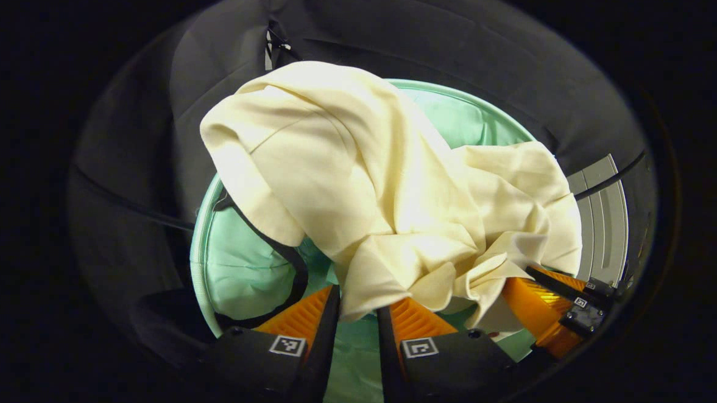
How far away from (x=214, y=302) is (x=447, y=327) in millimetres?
146

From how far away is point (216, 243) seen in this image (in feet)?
0.351

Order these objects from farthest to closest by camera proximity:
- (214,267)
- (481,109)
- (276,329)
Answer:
1. (481,109)
2. (214,267)
3. (276,329)

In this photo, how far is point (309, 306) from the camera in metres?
0.099

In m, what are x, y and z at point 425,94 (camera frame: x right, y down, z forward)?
(0.073, -0.133, 0.175)

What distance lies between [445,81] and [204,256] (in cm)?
92.7

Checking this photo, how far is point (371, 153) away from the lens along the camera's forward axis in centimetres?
13.4

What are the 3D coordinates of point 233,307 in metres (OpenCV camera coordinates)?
(-0.092, 0.088, 0.100)

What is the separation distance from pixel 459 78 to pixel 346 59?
0.460 metres

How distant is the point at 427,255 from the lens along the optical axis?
0.146m

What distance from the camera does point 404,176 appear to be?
0.448ft

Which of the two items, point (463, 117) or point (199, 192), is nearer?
point (463, 117)

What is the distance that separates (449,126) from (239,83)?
0.638 m

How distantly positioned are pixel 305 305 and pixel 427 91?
0.247m

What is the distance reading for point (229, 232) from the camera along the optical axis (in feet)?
0.388

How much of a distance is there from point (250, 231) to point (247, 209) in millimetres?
31

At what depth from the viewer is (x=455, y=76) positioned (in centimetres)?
56.2

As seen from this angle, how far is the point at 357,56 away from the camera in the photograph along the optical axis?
0.547 m

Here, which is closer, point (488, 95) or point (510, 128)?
point (510, 128)

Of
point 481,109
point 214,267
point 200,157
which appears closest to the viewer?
point 214,267

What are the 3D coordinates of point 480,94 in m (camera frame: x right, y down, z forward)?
(0.505, -0.511, 0.570)

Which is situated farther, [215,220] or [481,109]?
[481,109]

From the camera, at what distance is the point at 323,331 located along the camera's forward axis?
0.074 metres
